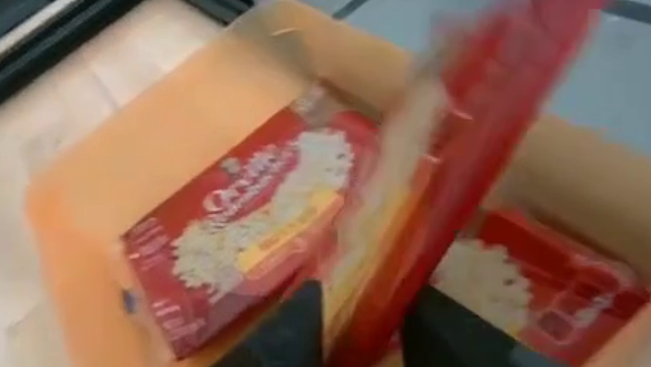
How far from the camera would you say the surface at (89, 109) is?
about 43.5 cm
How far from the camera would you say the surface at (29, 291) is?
about 31.1 cm
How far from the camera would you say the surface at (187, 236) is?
about 27.0 cm
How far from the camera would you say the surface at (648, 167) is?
about 15.1 cm
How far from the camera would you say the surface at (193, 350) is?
about 22.5 cm
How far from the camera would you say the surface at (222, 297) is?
about 23.6 cm
